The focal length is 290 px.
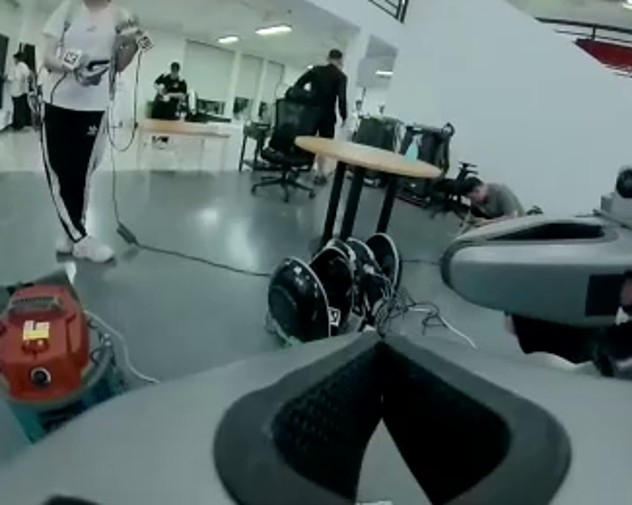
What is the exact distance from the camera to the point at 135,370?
3.418 ft

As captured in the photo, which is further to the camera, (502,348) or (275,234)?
(275,234)

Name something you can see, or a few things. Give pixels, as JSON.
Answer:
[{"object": "vacuum cleaner", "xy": [43, 344]}]

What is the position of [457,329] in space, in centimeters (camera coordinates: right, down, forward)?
(76.4, 45.3, 151.8)

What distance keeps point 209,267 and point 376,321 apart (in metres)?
0.996

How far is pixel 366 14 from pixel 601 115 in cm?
377.2

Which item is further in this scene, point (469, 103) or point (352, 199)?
point (469, 103)

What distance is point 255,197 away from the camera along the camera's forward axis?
298.5cm

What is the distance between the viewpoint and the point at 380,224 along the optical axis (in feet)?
7.090

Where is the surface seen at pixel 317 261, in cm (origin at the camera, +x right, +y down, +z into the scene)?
(0.7, 3.8, 128.6)

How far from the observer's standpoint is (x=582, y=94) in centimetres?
232.4

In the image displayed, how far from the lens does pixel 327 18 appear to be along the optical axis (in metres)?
3.554

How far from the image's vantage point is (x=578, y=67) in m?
2.244

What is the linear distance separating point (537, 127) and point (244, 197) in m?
3.692

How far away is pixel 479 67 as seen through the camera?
318.6cm

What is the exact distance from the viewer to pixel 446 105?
12.164ft

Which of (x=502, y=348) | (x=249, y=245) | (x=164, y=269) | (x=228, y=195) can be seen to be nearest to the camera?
(x=502, y=348)

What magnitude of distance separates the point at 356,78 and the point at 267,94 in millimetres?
4857
